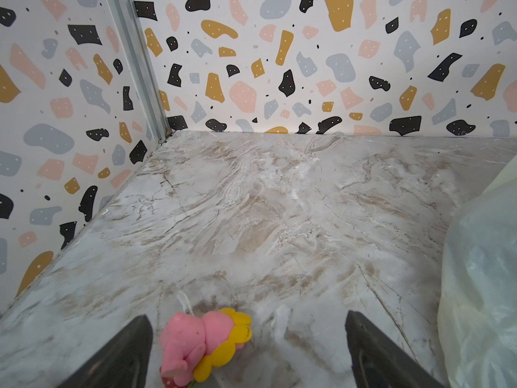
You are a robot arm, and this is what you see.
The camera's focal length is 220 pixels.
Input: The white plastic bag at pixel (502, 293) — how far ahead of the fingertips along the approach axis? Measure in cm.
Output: About 2.8 cm.
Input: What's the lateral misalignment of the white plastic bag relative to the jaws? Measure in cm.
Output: 14.8 cm to the right to line up with the white plastic bag.
